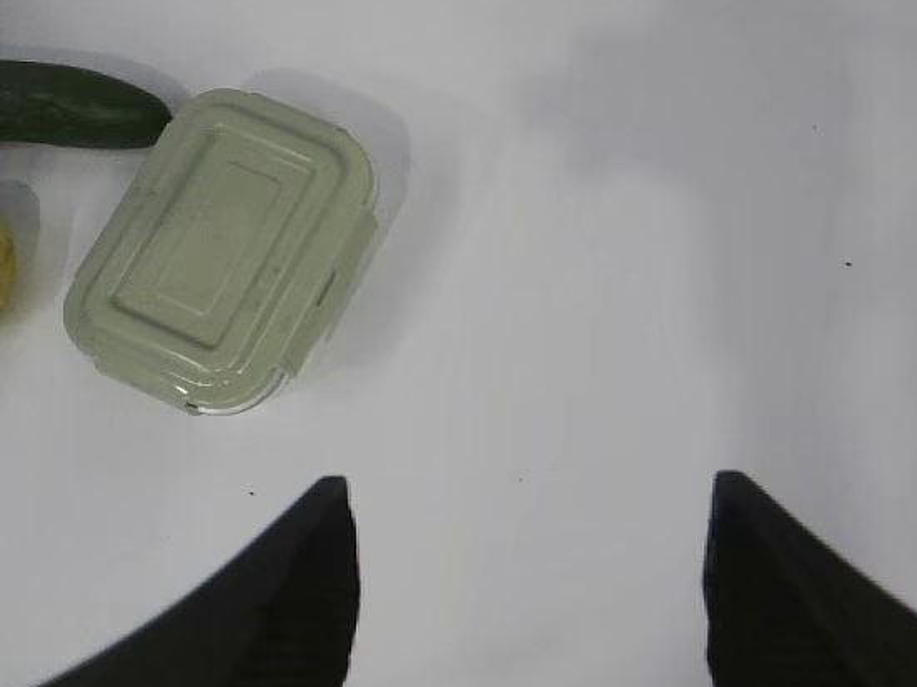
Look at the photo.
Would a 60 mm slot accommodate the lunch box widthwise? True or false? False
